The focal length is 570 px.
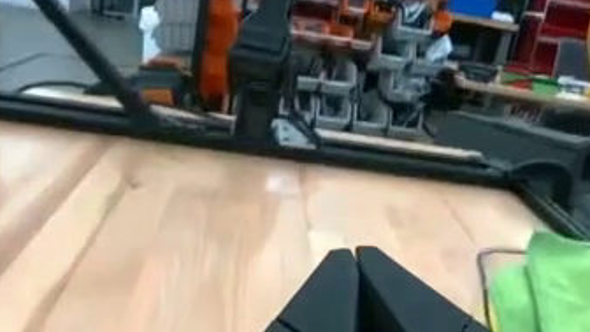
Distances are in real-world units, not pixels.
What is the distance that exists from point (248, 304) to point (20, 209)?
23.7cm

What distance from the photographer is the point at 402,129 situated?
2.481m

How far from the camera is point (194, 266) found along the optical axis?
46.8 cm

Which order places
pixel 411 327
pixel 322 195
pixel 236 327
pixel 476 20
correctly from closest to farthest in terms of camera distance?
pixel 411 327
pixel 236 327
pixel 322 195
pixel 476 20

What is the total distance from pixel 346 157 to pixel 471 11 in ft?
12.920

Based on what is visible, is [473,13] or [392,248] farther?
[473,13]

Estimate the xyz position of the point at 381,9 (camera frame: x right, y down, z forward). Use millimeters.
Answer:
(360, -646, 2366)

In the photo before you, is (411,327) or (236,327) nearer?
(411,327)

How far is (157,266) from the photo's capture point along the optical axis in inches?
18.06

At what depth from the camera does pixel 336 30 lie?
239.2cm

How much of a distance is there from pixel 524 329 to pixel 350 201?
0.406 meters

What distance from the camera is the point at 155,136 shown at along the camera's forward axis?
742 millimetres

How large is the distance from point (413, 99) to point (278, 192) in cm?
191.1

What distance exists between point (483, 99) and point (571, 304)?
2.342 m

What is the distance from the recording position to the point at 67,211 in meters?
0.520

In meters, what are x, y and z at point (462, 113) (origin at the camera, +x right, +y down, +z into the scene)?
(0.680, -0.213, 2.314)

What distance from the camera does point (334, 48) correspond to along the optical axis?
7.842 ft

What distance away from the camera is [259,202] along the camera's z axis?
61.3 cm

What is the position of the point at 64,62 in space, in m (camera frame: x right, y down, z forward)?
(-1.671, -0.747, 4.118)

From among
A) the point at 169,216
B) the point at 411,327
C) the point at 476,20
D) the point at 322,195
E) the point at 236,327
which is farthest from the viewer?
the point at 476,20

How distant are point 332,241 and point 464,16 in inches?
160.81

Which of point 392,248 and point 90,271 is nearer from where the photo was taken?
point 90,271

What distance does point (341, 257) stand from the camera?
0.100m
